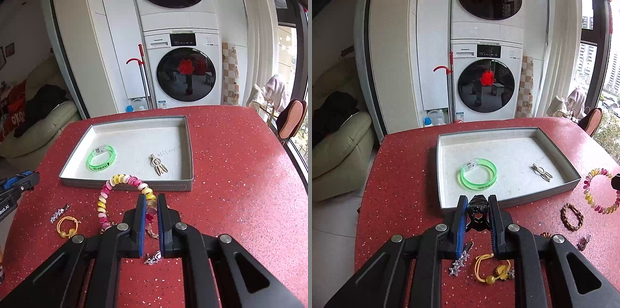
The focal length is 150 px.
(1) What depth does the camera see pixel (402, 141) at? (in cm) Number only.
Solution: 42.4
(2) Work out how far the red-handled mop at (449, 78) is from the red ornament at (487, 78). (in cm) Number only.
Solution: 37.1
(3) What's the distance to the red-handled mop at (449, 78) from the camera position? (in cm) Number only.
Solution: 89.5
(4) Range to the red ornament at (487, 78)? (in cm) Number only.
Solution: 109.7
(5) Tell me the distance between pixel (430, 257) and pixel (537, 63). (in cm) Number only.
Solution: 165.8
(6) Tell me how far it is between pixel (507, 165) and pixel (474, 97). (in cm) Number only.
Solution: 101.1
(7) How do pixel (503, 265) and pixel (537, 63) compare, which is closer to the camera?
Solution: pixel (503, 265)
